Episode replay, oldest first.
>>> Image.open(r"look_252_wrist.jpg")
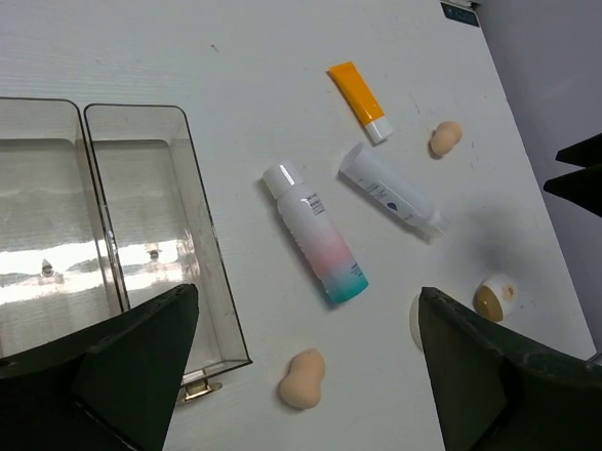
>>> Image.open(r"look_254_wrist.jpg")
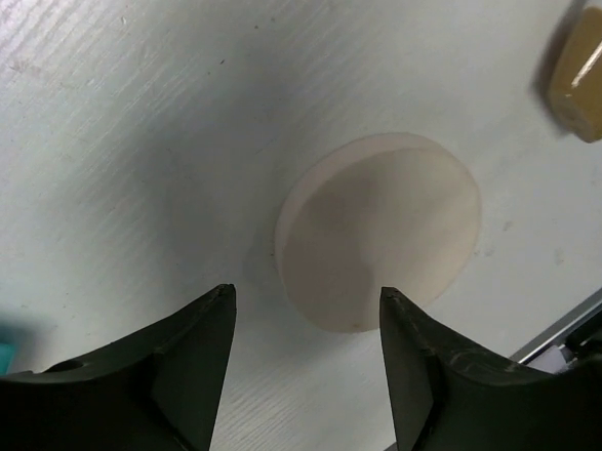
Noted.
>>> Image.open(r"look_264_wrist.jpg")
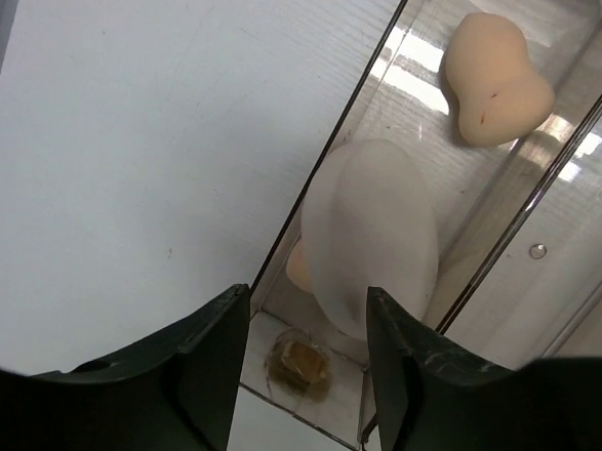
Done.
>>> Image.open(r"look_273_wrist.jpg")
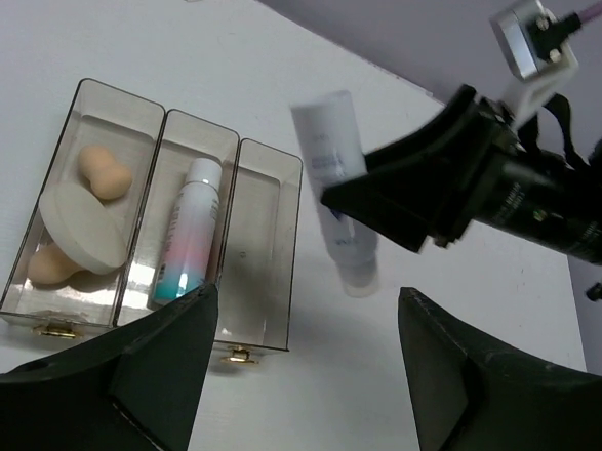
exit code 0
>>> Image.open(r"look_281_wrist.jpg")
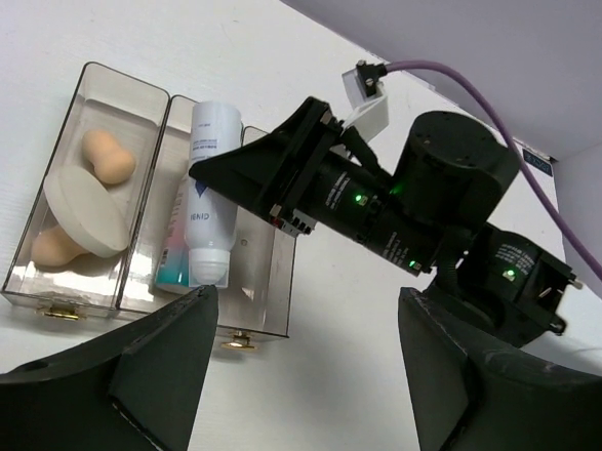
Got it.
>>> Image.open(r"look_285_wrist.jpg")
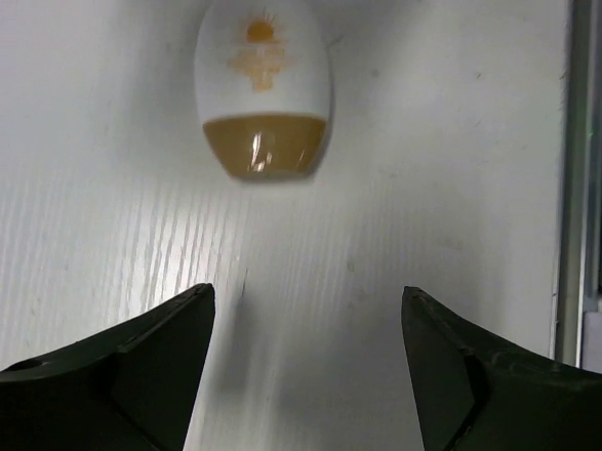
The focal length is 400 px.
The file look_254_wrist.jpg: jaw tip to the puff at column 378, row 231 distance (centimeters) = 4.4
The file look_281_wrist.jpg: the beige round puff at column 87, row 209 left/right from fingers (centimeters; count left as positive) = +19.3
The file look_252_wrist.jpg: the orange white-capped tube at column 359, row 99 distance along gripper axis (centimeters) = 40.7
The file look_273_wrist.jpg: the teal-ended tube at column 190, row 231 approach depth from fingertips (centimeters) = 18.4
